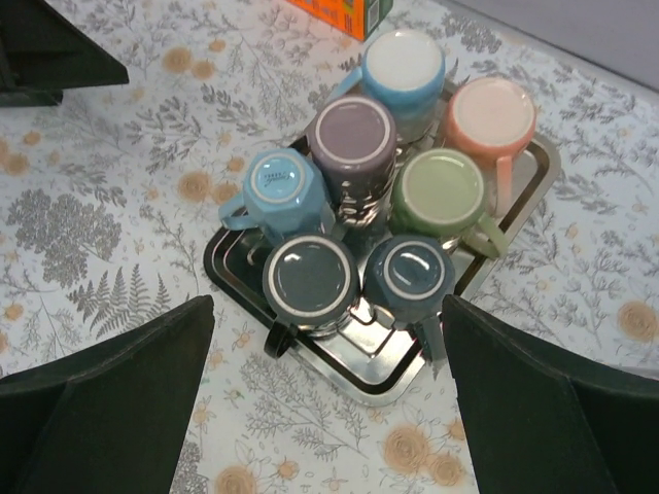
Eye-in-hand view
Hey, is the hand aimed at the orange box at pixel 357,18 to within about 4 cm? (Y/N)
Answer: N
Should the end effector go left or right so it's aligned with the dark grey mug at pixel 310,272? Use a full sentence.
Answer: To grasp the dark grey mug at pixel 310,272, the jaws have to slide left.
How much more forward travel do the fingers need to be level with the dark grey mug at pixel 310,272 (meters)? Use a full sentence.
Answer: The approach-axis offset between the TCP and the dark grey mug at pixel 310,272 is 0.13 m.
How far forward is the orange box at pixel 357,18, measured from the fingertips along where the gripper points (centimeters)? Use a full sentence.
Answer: Depth-wise, along the approach, the orange box at pixel 357,18 lies in front of the fingers by 43 cm.
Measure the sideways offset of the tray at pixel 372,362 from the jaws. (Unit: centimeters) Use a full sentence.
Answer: The left/right gap between the gripper fingers and the tray at pixel 372,362 measures 4 cm to the right.
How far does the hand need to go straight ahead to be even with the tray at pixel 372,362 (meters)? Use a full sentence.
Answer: The approach depth from the fingertips to the tray at pixel 372,362 is about 0.10 m.
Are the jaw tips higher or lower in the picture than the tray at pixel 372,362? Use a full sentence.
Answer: The jaw tips are higher in the picture.
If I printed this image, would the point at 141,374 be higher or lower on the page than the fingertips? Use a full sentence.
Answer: In the image, the point at 141,374 appears lower than the fingertips.
